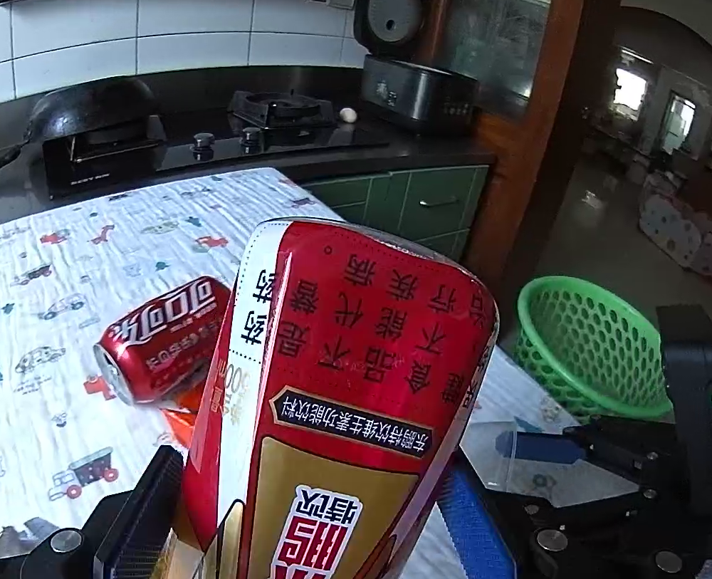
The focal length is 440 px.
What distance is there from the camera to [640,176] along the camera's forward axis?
15.195 feet

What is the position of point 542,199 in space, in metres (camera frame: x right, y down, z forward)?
(0.579, -0.286, 1.258)

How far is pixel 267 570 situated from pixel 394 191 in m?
0.99

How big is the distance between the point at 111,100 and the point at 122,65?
1.007 feet

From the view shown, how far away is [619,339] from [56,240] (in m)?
0.83

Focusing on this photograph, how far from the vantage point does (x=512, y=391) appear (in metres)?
0.39

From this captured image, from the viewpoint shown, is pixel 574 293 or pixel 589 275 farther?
pixel 589 275

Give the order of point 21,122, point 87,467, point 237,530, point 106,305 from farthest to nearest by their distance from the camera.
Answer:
point 21,122 → point 106,305 → point 87,467 → point 237,530

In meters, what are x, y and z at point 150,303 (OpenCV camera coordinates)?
(-0.153, 0.008, 0.304)

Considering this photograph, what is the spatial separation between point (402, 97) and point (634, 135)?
512.7 centimetres

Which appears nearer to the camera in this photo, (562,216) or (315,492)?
(315,492)

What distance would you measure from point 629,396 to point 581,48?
91.7 cm

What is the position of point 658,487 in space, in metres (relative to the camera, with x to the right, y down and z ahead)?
(0.151, 0.089, 0.160)

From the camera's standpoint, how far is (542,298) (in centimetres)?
61.7

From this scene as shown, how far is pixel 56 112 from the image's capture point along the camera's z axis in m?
0.67

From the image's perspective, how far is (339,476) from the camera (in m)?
0.08

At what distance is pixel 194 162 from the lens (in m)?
0.76

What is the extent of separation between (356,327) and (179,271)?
41.3 cm

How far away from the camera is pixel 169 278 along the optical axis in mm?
436

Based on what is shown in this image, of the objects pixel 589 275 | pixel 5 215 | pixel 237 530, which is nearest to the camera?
pixel 237 530

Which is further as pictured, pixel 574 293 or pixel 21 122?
pixel 21 122

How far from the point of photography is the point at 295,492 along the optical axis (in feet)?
0.27

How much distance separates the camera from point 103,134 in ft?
2.41
